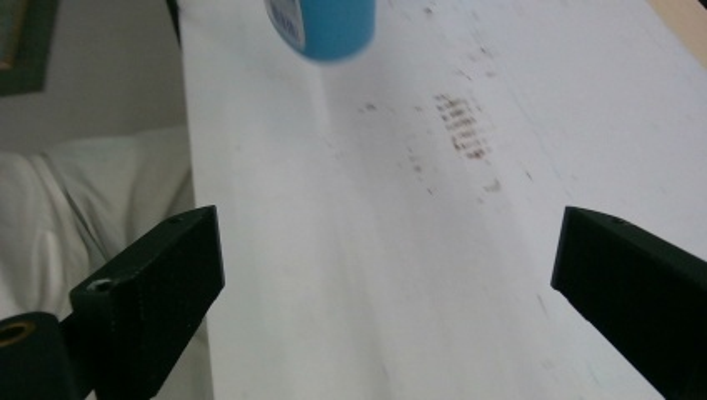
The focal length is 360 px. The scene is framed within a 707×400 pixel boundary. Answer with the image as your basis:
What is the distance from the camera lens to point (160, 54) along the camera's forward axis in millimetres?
1152

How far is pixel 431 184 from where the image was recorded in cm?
29.9

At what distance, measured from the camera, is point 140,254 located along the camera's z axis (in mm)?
70

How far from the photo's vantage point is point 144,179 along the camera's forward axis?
16.98 inches

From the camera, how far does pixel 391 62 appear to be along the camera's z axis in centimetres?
35.1

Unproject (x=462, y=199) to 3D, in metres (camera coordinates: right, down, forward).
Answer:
(0.090, -0.001, 0.294)

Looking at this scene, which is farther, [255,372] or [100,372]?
[255,372]

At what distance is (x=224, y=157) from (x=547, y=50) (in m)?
0.332

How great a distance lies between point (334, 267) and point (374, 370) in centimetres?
7.5

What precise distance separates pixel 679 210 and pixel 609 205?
0.188ft

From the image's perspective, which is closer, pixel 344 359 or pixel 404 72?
pixel 344 359

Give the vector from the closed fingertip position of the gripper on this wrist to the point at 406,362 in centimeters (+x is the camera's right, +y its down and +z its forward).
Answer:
(2.8, 10.1, 13.2)

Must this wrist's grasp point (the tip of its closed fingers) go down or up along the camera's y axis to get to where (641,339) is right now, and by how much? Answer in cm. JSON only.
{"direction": "down", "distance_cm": 2.0}

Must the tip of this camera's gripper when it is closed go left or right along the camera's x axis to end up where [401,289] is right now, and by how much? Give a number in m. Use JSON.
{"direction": "right", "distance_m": 0.027}

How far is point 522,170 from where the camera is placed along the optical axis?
0.306 metres

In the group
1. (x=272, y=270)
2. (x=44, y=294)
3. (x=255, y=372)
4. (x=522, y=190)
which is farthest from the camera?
(x=44, y=294)

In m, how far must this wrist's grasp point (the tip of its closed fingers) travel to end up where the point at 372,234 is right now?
0.169

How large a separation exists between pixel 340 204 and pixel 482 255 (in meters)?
0.116

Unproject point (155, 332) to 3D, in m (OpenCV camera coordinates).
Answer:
(-0.037, 0.025, 0.067)

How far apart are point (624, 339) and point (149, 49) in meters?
1.397

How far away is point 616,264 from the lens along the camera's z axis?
7.8cm

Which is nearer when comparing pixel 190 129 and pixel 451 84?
pixel 190 129

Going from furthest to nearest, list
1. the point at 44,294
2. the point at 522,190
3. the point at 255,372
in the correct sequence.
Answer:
1. the point at 44,294
2. the point at 522,190
3. the point at 255,372

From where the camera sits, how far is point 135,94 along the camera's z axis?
109.2 cm

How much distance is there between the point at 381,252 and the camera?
0.274 metres

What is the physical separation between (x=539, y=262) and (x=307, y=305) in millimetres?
177

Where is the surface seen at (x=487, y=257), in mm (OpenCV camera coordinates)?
(103, 43, 275)
